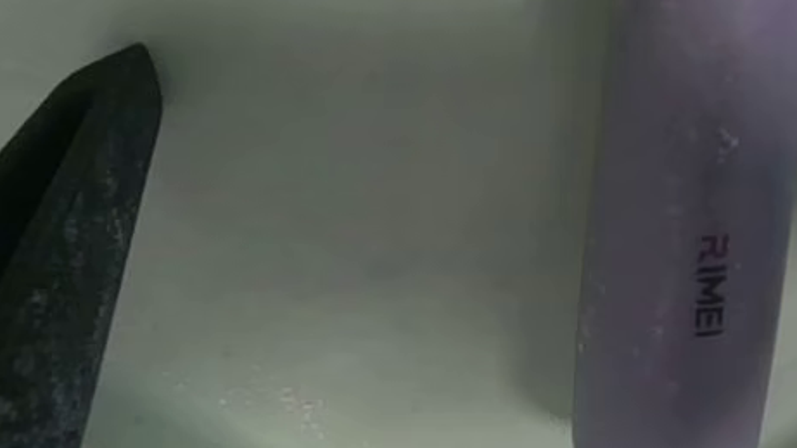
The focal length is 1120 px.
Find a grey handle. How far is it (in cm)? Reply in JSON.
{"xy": [706, 82], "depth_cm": 10.1}
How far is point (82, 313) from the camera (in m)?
0.098
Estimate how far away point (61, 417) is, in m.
0.092
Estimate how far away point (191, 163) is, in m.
0.128
